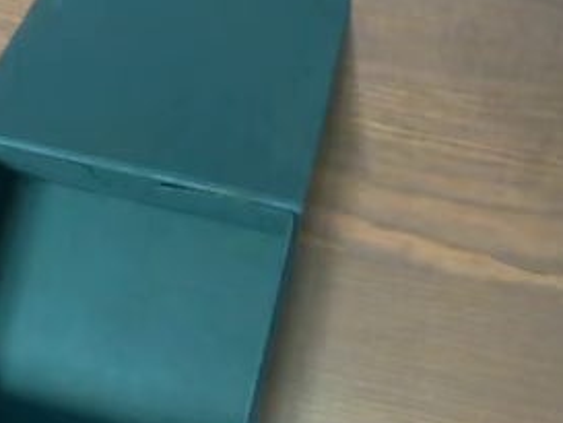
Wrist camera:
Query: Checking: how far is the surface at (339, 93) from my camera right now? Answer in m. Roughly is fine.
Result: Roughly 0.46 meters.
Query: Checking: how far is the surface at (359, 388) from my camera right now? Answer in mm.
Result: Roughly 423 millimeters.
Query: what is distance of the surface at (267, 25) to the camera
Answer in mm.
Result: Roughly 446 millimeters.
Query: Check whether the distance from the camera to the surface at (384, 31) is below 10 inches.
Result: No.
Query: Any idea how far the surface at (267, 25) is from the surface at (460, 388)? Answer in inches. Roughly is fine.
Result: Roughly 10 inches.
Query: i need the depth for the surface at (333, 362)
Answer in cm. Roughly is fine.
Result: Roughly 43 centimeters.
